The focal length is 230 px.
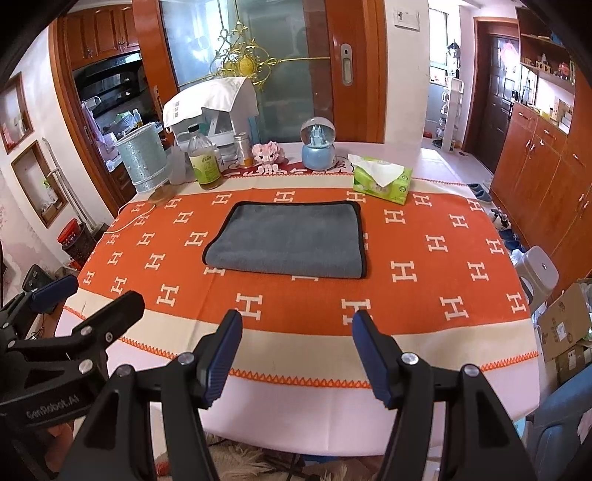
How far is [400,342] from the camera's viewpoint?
0.955 ft

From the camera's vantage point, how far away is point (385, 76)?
546 mm

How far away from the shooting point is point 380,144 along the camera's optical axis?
739 mm

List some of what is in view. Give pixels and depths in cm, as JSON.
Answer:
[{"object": "tissue pack", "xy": [383, 180], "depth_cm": 45.5}]

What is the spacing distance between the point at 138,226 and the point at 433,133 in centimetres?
360.7

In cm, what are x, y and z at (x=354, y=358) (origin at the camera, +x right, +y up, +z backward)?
(8.2, -14.7, -28.8)

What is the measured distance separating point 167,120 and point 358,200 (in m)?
0.688

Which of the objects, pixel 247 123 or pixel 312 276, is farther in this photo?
pixel 247 123

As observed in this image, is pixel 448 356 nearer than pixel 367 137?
Yes

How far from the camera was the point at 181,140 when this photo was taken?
63.5 centimetres

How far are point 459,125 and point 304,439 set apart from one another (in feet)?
11.543

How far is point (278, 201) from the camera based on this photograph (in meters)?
0.541

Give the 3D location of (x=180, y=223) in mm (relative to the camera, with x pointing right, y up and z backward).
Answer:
(-304, 81, -530)

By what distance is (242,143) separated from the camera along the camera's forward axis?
622mm

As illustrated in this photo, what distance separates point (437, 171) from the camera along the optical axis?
1.946 feet

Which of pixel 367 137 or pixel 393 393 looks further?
pixel 367 137

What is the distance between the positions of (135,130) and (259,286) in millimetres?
627

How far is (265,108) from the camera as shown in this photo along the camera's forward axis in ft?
2.450
